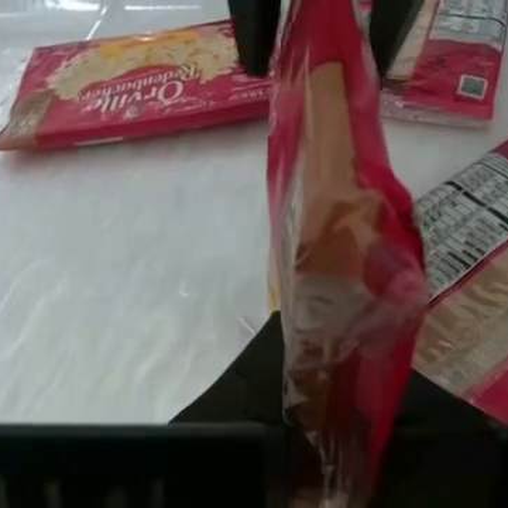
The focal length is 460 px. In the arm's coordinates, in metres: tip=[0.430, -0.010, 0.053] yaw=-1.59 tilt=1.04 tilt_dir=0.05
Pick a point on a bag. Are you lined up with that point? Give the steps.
Bag: at (336, 240)
Where the gripper would land if it went straight down: (304, 338)
Error right in the image ≈ 0.005 m
Error up in the image ≈ -0.019 m (as if seen from straight overhead; perspective puts the point's pixel above the landing spot)
Image right, in the arm's axes = (cos(yaw), sin(yaw)) = (cos(-1.59), sin(-1.59)) = (-0.019, -1.000)
Image up, in the arm's axes = (-sin(yaw), cos(yaw)) = (1.000, -0.019)
Move = error right × image right + error up × image up = 0.005 × (-0.019, -1.000) + (-0.019) × (1.000, -0.019) = (-0.019, -0.005) m
New position = tip + move = (0.430, -0.010) + (-0.019, -0.005) = (0.411, -0.015) m
Distance to move = √((-0.019)² + (-0.005)²) = 0.01965 m
Lined up (within 0.02 m)? 0.01965 < 0.02, so yes
